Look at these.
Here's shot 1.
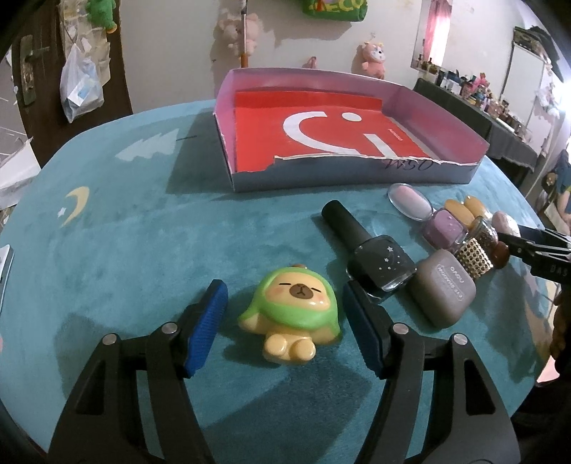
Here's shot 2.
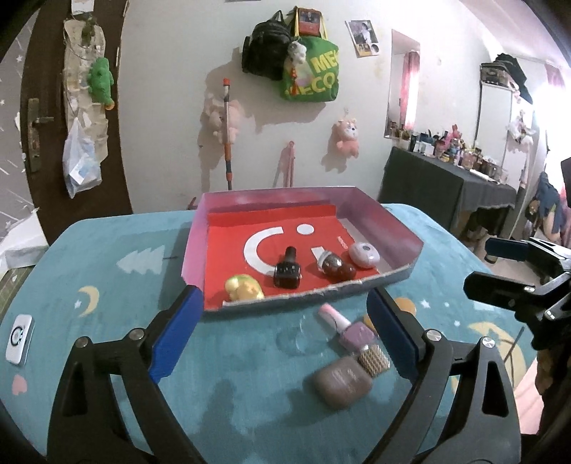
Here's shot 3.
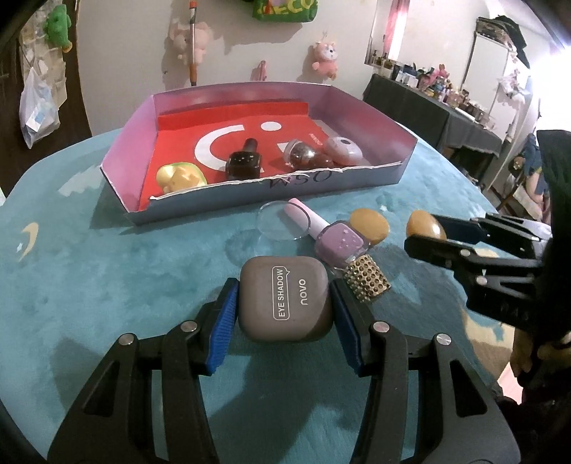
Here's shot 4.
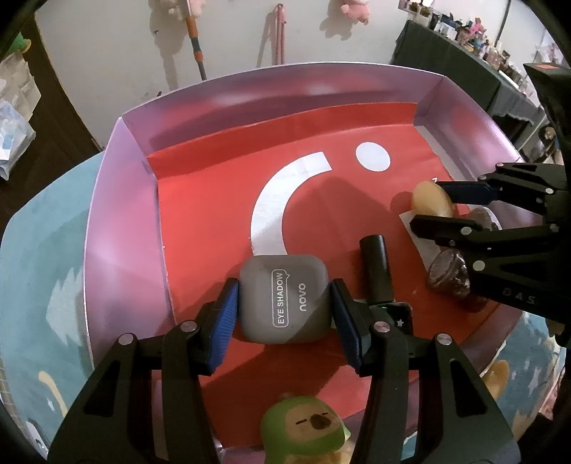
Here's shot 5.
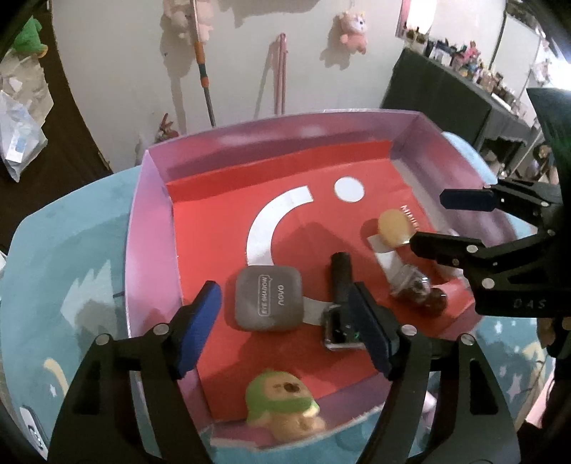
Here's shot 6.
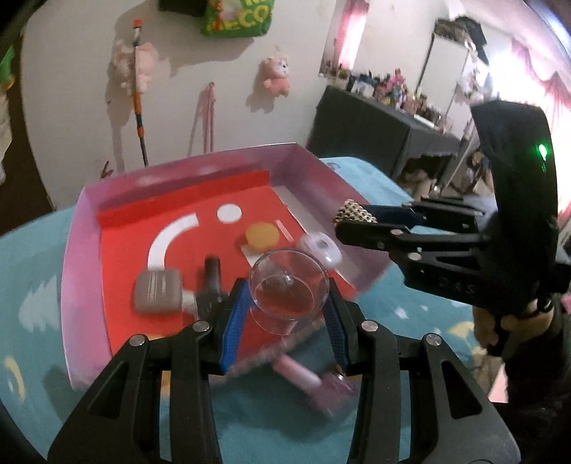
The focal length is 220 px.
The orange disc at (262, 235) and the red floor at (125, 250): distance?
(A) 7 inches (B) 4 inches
(A) 7 inches
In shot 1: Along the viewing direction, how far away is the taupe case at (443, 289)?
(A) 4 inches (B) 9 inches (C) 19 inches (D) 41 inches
(A) 4 inches
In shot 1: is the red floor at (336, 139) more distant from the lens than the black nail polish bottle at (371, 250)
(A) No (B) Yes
(B) Yes
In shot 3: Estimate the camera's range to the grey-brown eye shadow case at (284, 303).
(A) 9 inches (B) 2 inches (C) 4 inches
(C) 4 inches
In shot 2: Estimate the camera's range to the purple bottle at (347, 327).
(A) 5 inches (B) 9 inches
(B) 9 inches
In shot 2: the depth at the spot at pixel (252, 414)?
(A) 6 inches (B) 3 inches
(A) 6 inches
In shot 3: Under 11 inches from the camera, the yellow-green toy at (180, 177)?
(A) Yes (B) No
(A) Yes
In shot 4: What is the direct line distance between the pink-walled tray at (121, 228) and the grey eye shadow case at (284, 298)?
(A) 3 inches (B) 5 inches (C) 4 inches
(C) 4 inches
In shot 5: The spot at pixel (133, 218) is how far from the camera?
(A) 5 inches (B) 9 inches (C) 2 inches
(A) 5 inches
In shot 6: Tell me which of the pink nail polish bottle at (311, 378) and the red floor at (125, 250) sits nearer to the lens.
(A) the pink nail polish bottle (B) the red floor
(A) the pink nail polish bottle
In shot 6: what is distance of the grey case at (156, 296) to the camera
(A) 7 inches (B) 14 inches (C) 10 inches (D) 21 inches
(A) 7 inches
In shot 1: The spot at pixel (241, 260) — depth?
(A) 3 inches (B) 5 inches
(B) 5 inches
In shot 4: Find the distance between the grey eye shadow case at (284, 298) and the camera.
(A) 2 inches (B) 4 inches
(B) 4 inches
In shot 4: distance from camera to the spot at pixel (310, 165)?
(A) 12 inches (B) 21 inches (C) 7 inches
(C) 7 inches
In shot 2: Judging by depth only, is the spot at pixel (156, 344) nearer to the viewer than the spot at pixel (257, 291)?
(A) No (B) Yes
(B) Yes
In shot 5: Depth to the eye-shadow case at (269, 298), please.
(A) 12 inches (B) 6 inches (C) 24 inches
(B) 6 inches
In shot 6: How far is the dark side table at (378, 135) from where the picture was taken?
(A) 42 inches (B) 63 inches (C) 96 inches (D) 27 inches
(A) 42 inches
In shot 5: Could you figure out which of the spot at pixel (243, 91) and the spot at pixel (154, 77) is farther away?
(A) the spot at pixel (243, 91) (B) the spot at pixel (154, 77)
(A) the spot at pixel (243, 91)
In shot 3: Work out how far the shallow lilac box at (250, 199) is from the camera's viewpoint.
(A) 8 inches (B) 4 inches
(A) 8 inches
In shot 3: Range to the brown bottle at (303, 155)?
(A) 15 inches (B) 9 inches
(B) 9 inches
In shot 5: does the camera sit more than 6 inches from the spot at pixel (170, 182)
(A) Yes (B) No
(A) Yes
